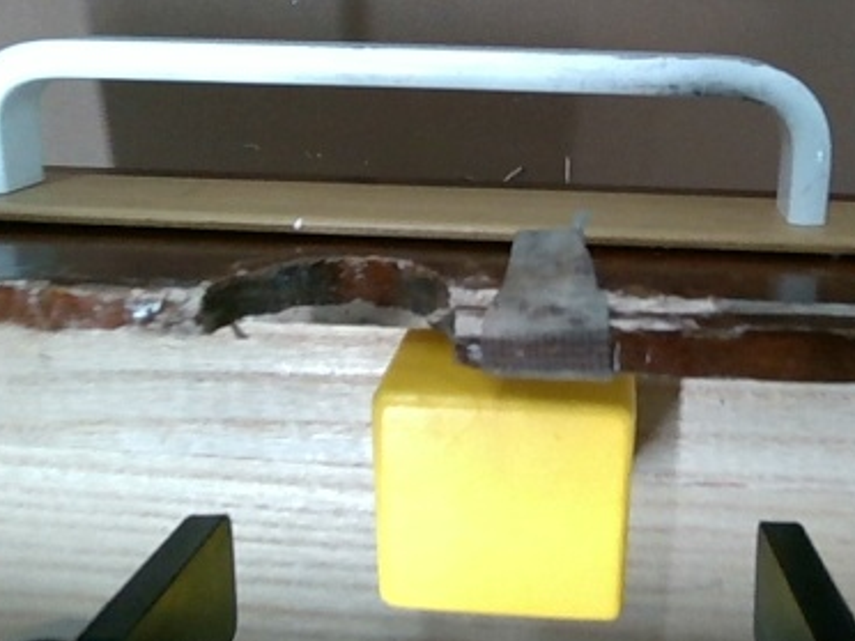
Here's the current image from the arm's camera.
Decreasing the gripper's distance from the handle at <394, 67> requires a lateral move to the left.
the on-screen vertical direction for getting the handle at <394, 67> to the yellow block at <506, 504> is down
